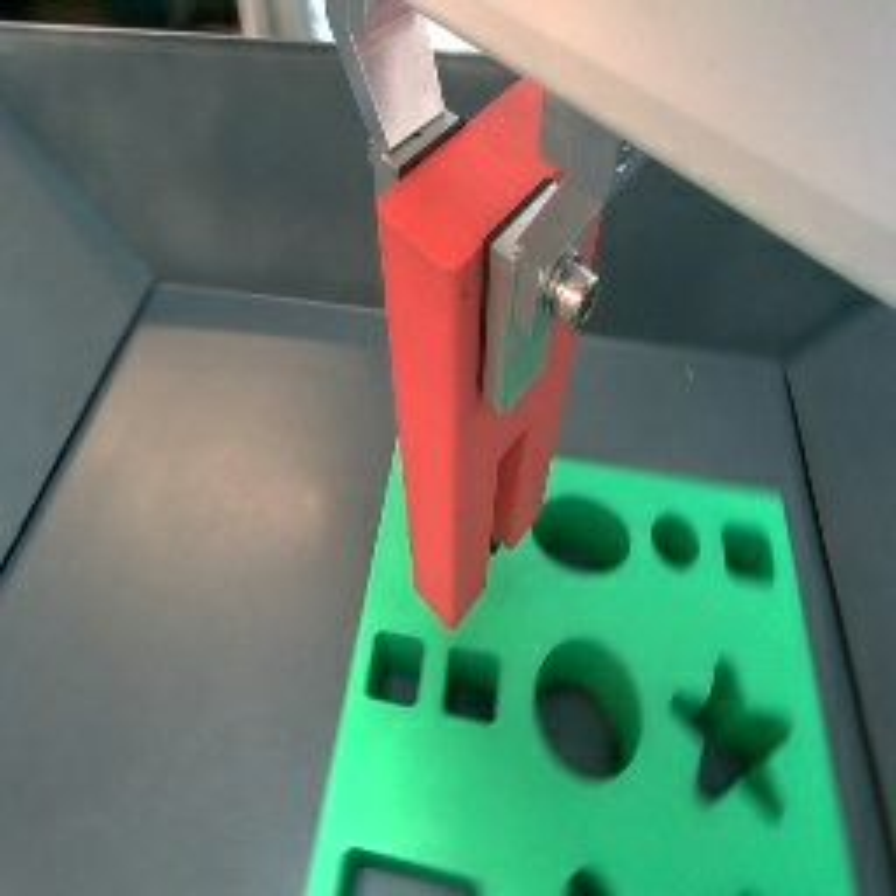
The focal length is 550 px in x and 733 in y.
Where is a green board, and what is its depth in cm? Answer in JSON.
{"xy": [628, 705], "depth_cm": 27.8}
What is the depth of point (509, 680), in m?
0.270
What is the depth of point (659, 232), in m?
0.392
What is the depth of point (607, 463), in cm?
38.8
